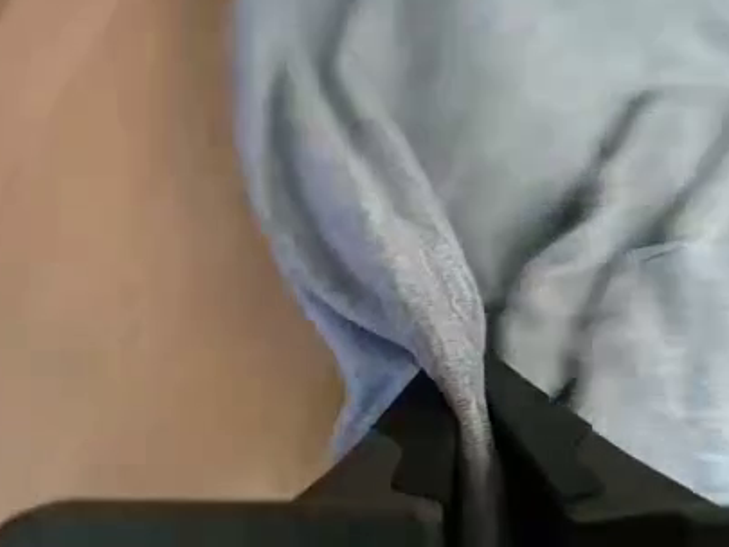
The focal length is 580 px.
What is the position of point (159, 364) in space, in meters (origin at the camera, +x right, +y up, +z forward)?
(-0.052, -0.023, 0.152)

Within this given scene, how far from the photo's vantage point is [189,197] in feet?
0.510

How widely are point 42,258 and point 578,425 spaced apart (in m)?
0.132

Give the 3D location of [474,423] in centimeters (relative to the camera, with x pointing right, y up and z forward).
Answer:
(1.5, -2.1, 8.0)

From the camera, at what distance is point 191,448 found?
152mm

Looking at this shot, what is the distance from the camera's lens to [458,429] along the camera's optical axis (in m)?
0.075

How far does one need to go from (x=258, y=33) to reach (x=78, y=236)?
68mm

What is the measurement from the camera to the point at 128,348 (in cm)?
15.1

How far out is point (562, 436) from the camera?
70 millimetres

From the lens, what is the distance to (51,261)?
0.148m

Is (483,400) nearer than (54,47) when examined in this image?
Yes

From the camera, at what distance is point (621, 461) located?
2.51 inches

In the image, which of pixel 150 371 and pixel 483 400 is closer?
pixel 483 400

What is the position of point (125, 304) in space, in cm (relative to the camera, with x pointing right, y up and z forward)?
(-6.0, -0.8, 15.1)

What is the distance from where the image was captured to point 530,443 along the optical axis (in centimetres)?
6.9

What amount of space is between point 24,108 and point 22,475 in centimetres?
8.9

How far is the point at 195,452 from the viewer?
0.152 metres

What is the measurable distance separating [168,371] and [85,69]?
7.9 cm

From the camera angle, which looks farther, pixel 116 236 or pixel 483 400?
pixel 116 236

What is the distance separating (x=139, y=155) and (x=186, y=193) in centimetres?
1.5

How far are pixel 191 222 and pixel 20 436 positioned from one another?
0.213 feet
